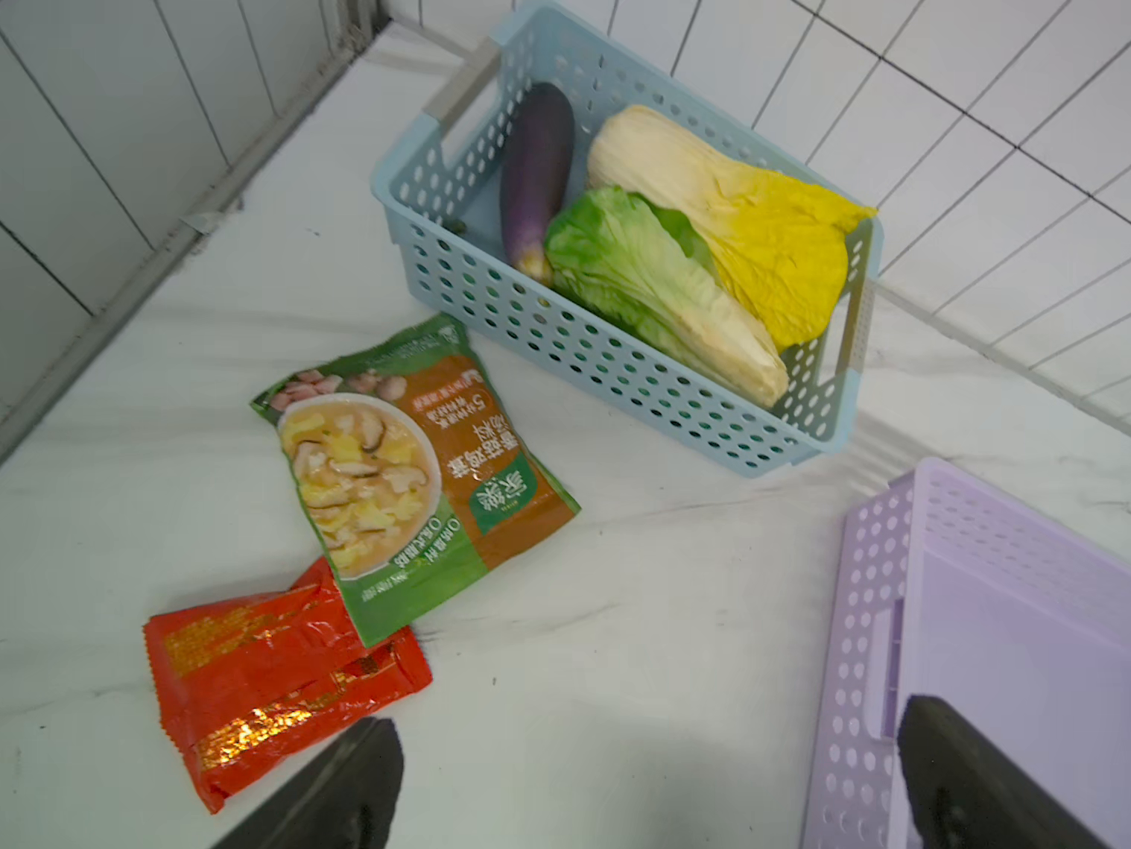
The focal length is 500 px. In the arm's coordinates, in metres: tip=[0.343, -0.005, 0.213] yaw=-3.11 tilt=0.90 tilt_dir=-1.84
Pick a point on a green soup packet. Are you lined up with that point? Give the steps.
Green soup packet: pixel (416, 472)
Where the gripper would land if lowered vertically: (493, 688)
Gap right in the picture ≈ -0.052 m
Gap up in the picture ≈ 0.102 m
Picture right, in the arm's axes = (cos(yaw), sin(yaw)) = (cos(-3.11), sin(-3.11)) = (-1.000, -0.032)
Picture up, in the arm's axes = (-sin(yaw), cos(yaw)) = (0.032, -1.000)
Move = gap right × picture right + gap up × picture up = -0.052 × (-1.000, -0.032) + 0.102 × (0.032, -1.000) = (0.055, -0.100) m
New position = tip + move = (0.343, -0.005) + (0.055, -0.100) = (0.398, -0.105) m
Distance to move = √(0.055² + (-0.100)²) = 0.114 m
Lined up (within 0.02 m)? 0.114 ≥ 0.02, so no
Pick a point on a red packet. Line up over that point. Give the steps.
Red packet: pixel (268, 683)
Where the gripper would land if lowered vertically: (493, 688)
Gap right in the picture ≈ -0.100 m
Gap up in the picture ≈ 0.005 m
Picture right, in the arm's axes = (cos(yaw), sin(yaw)) = (cos(-3.11), sin(-3.11)) = (-1.000, -0.032)
Picture up, in the arm's axes = (-sin(yaw), cos(yaw)) = (0.032, -1.000)
Move = gap right × picture right + gap up × picture up = -0.100 × (-1.000, -0.032) + 0.005 × (0.032, -1.000) = (0.100, -0.002) m
New position = tip + move = (0.343, -0.005) + (0.100, -0.002) = (0.443, -0.007) m
Distance to move = √(0.100² + (-0.002)²) = 0.100 m
Already lined up (within 0.02 m)? 0.100 ≥ 0.02, so no
